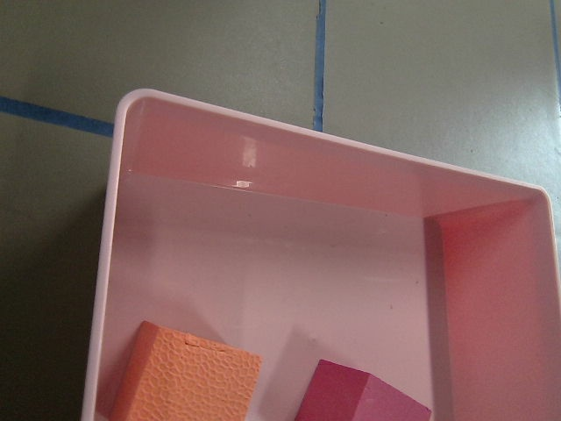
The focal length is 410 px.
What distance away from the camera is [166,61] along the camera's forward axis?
30.9 centimetres

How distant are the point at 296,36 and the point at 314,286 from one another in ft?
0.739

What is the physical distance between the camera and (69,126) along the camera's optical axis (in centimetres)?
26.7

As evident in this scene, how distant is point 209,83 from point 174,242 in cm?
13.0

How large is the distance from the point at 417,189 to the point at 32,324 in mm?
275

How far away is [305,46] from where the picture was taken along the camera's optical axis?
374mm

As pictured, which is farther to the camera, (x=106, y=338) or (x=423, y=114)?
(x=423, y=114)

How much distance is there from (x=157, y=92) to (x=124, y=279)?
132 millimetres

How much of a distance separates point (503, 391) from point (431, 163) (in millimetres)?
207

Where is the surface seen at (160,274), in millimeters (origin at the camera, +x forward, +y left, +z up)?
(276, 81, -42)

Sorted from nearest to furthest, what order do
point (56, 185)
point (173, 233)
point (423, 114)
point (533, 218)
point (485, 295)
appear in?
point (56, 185) → point (173, 233) → point (533, 218) → point (485, 295) → point (423, 114)

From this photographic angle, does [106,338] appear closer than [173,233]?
Yes

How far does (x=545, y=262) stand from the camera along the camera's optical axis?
1.041 feet

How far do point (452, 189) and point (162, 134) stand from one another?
220mm

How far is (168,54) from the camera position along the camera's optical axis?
31.1cm

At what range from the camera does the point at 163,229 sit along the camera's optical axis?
0.925 ft

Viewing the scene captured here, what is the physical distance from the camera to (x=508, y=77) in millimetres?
517

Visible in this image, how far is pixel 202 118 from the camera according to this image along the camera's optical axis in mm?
208

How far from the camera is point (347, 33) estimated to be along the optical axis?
0.401 metres

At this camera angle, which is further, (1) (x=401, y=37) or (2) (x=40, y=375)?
(1) (x=401, y=37)

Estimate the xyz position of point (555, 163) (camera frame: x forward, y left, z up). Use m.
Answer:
(0.529, -0.359, 0.064)

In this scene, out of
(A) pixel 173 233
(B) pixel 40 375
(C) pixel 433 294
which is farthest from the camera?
(C) pixel 433 294

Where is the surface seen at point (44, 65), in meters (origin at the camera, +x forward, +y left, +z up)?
(0.268, 0.156, 0.097)
